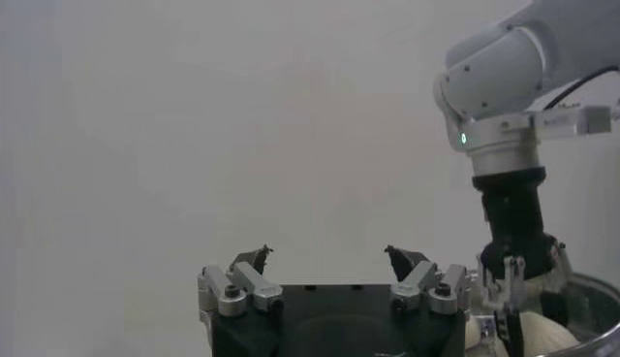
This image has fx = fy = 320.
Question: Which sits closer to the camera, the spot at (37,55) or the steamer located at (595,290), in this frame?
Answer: steamer located at (595,290)

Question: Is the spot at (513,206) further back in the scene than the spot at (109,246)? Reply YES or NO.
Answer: NO.

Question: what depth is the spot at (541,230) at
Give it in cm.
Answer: 30

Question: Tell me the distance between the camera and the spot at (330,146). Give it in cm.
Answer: 71

